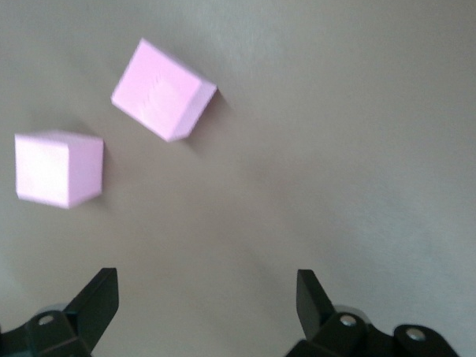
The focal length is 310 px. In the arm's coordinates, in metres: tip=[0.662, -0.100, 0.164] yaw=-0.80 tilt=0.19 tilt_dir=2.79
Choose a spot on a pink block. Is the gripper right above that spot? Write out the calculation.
Pink block: at (159, 91)
Where the gripper would land: (243, 202)
Gap right in the image ≈ -0.064 m
Gap up in the image ≈ 0.114 m
Image right, in the arm's axes = (cos(yaw), sin(yaw)) = (cos(-0.80), sin(-0.80)) = (0.697, -0.717)
Image up, in the arm's axes = (-sin(yaw), cos(yaw)) = (0.717, 0.697)
Move = gap right × image right + gap up × image up = -0.064 × (0.697, -0.717) + 0.114 × (0.717, 0.697) = (0.037, 0.125) m
Goal = tip + move = (0.662, -0.100) + (0.037, 0.125) = (0.699, 0.025) m
Distance to move = √(0.037² + 0.125²) = 0.130 m
Lined up (within 0.02 m)? 0.130 ≥ 0.02, so no
